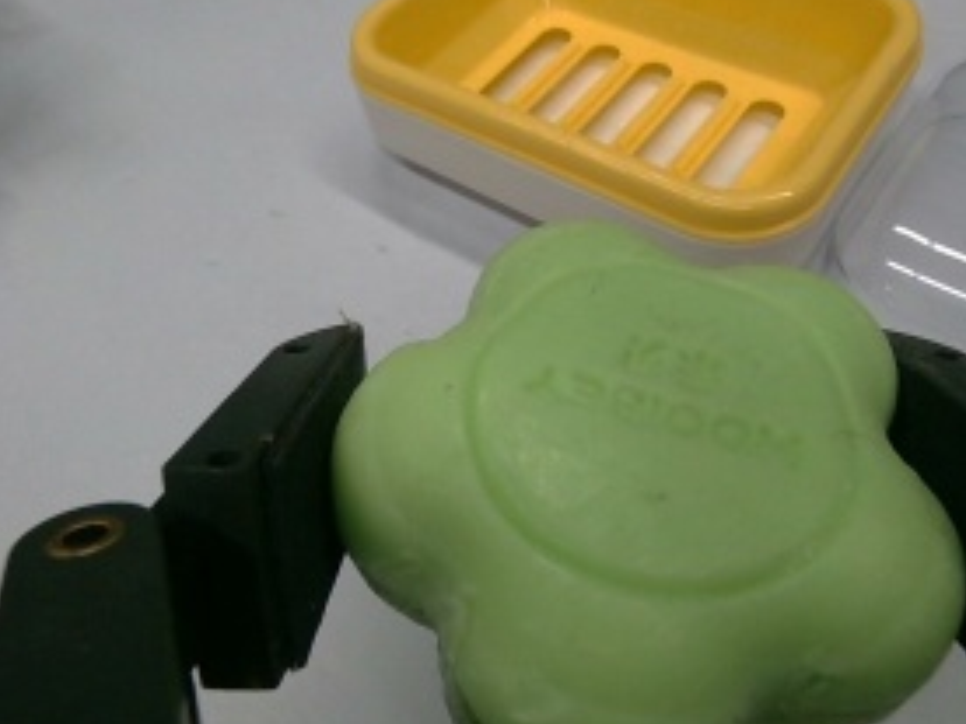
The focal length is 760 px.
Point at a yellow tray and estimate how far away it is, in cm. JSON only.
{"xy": [673, 68], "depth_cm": 21.8}
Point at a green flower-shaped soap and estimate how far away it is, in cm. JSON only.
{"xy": [635, 508], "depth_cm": 5.9}
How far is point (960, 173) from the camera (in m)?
0.197
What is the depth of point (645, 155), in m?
0.204
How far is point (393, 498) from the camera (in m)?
0.065
